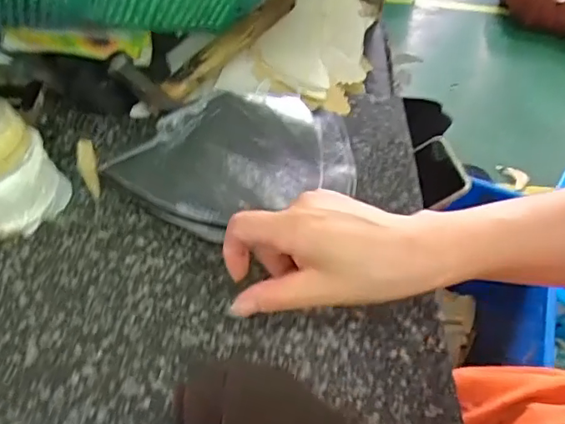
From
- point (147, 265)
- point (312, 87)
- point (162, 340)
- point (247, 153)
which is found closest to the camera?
point (162, 340)

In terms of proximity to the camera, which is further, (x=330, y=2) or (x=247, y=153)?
(x=330, y=2)

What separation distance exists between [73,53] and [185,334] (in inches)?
11.82

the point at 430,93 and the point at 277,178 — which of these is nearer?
the point at 277,178

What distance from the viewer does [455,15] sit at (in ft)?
7.30

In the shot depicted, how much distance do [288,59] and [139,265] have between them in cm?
27.3

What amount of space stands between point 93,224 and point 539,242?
31.3cm

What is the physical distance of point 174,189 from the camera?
40.2cm

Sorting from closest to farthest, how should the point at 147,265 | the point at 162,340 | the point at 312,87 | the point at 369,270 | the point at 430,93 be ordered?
the point at 369,270, the point at 162,340, the point at 147,265, the point at 312,87, the point at 430,93

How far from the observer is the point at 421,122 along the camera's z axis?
2.049 feet

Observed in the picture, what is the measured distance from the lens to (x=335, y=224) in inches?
12.20

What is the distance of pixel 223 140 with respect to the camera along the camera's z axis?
0.43 metres

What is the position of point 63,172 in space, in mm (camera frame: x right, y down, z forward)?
(-185, -33, 433)

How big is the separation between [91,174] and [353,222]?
23.4 centimetres

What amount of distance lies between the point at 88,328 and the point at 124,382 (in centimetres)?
4.9

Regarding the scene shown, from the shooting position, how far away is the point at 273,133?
45.4 cm

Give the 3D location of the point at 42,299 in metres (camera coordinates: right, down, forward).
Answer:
(-0.168, 0.061, 0.358)

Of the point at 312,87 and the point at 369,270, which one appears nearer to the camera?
the point at 369,270

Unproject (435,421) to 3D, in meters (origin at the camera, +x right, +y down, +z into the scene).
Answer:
(0.096, 0.132, 0.338)

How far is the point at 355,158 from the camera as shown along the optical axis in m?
0.48

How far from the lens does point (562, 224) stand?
346mm

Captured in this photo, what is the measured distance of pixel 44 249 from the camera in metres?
0.38

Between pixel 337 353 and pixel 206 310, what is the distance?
9.5 centimetres
